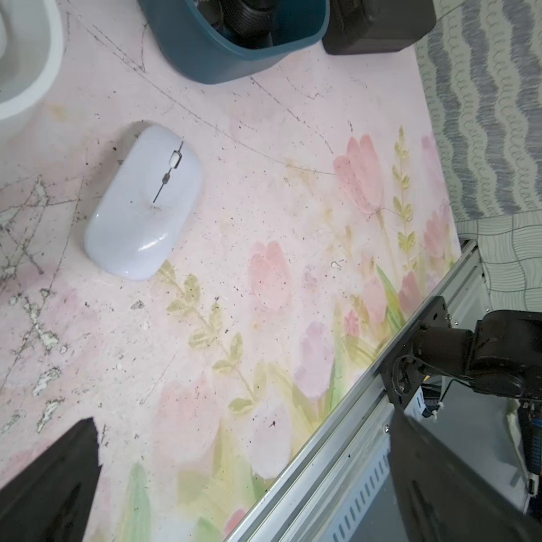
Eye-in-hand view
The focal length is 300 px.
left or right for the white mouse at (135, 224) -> left
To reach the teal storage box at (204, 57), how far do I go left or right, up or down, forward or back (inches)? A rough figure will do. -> 1 inch to the left / 4 inches up / 8 inches forward
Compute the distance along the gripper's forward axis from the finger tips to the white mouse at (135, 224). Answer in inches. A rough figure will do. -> 5 inches
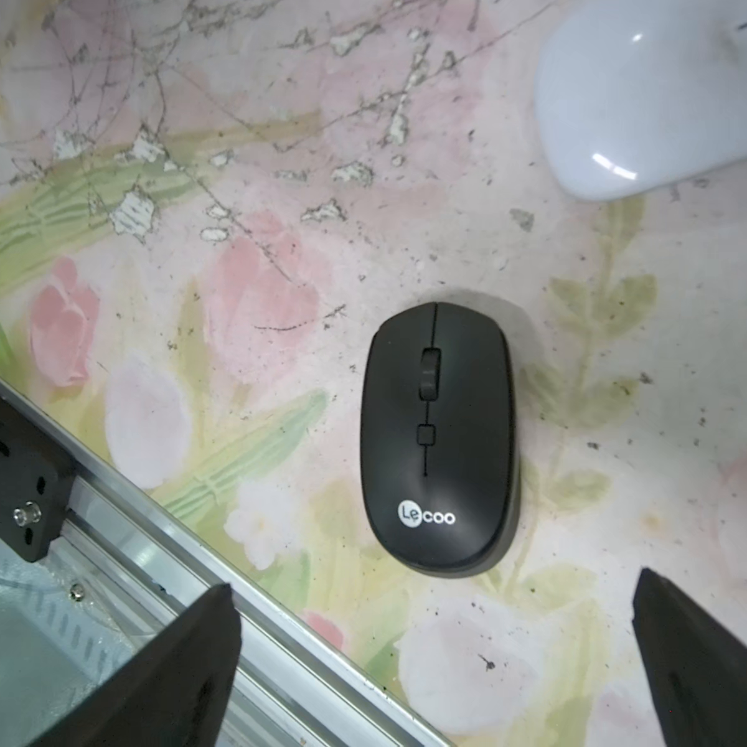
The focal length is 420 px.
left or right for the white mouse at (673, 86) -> right
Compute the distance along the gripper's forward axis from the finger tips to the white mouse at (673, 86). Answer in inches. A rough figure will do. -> 3 inches
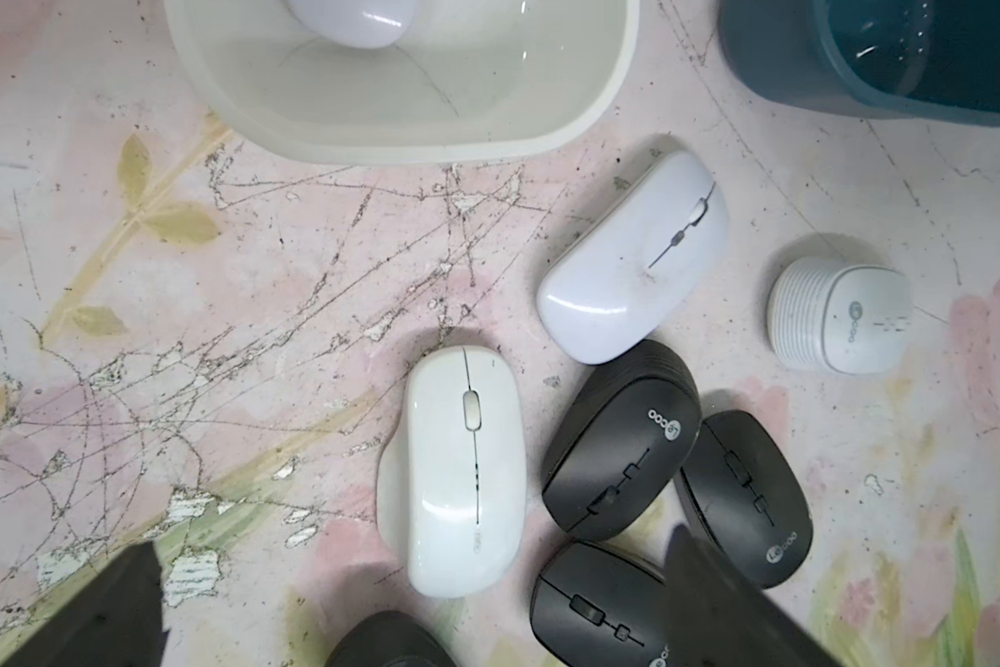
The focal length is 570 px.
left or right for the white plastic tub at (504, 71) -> right
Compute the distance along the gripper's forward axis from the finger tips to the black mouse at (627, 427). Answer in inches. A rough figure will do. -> 6 inches
